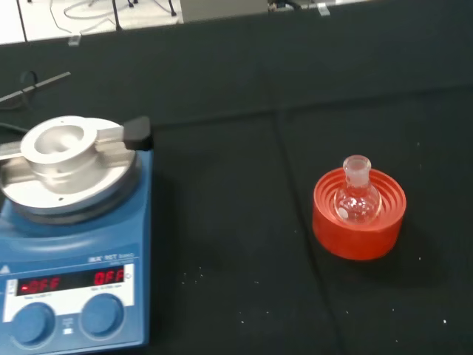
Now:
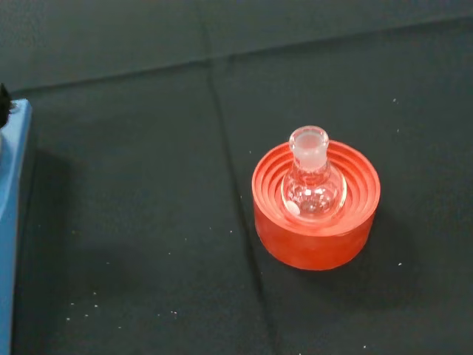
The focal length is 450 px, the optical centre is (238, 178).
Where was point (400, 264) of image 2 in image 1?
[420, 258]
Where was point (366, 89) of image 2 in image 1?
[397, 136]
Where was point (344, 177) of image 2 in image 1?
[380, 194]
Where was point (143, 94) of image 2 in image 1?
[226, 134]
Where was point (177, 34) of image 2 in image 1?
[249, 90]
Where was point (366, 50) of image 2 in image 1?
[397, 106]
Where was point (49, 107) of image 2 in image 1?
[157, 141]
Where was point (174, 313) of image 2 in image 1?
[257, 283]
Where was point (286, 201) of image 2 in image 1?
[337, 209]
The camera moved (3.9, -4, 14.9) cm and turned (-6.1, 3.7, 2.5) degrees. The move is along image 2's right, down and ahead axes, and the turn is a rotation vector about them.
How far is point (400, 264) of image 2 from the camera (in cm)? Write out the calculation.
Match in image 1: (420, 258)
Lens distortion: small
With the camera's turn undone = (420, 258) rotated by (6.1, -3.7, -2.5) degrees = (387, 201)
Shift in y = 201 − 264 = -63 px
Pixels from centre = 201 − 178 = 23 px
Depth = (focal length × move down − pixels from centre × move ahead) ÷ shift = (450 × (-4) − 23 × 14.9) ÷ (-63) = (-1800 − 342.7) ÷ (-63) = -2142.7 ÷ (-63) = 34.0 cm
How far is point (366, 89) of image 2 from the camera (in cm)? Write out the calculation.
Match in image 1: (397, 136)
Lens distortion: small
With the camera's turn undone = (397, 136) rotated by (6.1, -3.7, -2.5) degrees = (364, 82)
Shift in y = 82 − 89 = -7 px, too small to triangulate
Estimated depth ≈ 47.7 cm
